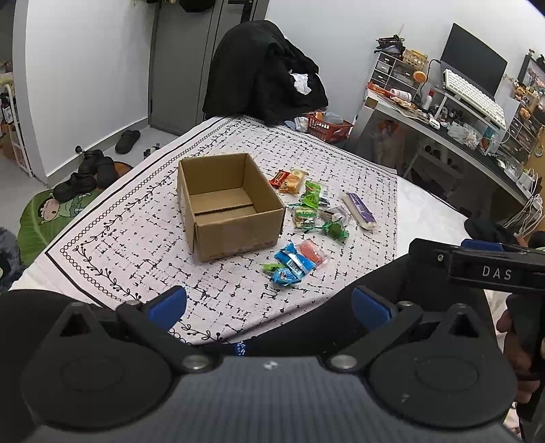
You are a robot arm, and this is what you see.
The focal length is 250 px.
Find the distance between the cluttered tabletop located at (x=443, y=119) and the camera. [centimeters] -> 84.7
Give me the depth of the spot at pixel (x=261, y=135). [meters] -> 0.803
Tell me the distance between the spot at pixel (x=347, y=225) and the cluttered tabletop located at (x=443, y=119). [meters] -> 0.795
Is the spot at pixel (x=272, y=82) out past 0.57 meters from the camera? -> Yes.
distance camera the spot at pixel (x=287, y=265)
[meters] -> 0.453
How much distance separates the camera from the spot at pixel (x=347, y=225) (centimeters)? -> 57.3
